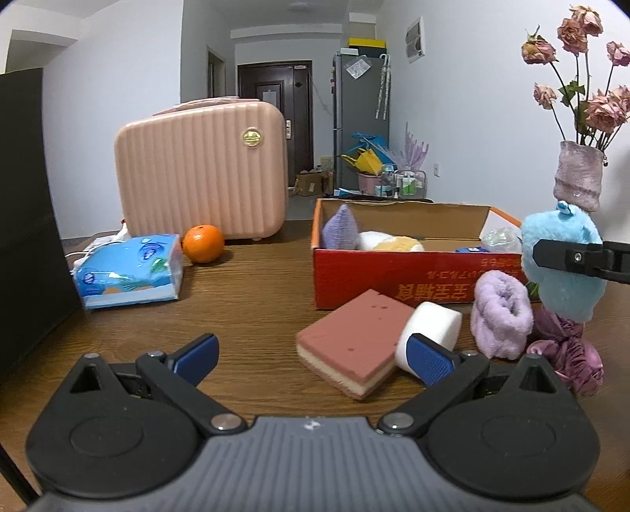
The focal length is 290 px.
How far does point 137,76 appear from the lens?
6.410 ft

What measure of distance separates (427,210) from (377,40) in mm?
3012

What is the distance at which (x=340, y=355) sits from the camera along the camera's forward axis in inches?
8.12

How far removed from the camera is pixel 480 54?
996mm

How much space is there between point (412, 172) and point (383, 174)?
0.299 m

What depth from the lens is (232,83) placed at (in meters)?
3.693

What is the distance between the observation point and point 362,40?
2437 mm

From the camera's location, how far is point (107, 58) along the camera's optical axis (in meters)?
1.800

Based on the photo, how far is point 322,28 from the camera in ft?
10.869

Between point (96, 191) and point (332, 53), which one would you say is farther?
point (332, 53)

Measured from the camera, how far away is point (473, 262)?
27.7 centimetres

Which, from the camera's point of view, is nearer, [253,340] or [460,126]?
[253,340]

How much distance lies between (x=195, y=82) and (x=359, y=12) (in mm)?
2153

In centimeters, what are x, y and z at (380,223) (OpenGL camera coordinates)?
(11.5, 6.8, -49.6)

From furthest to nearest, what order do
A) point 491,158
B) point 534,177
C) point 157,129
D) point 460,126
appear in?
point 460,126 → point 491,158 → point 534,177 → point 157,129

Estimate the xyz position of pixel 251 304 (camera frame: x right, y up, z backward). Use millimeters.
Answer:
(-70, -46, -325)

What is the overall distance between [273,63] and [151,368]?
4.897 metres

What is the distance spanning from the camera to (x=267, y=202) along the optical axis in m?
0.459

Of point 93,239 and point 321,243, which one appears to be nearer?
point 321,243

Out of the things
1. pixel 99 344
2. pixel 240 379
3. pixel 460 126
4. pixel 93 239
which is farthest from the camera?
pixel 460 126

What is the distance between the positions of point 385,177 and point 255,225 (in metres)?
1.843

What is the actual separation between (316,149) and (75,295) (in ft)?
14.997

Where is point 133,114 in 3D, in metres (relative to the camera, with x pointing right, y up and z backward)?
(-1.682, 1.386, -2.111)
